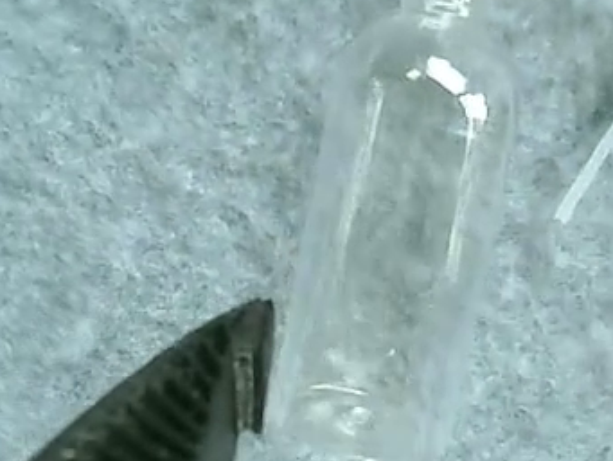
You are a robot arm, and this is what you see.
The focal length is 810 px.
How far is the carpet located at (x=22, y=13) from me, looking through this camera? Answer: 7.3 inches.
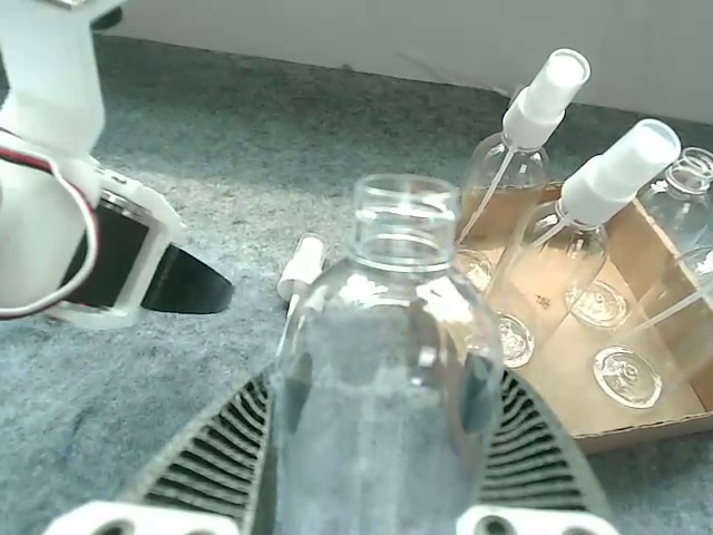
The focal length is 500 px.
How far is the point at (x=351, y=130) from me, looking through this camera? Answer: 15.6 inches.
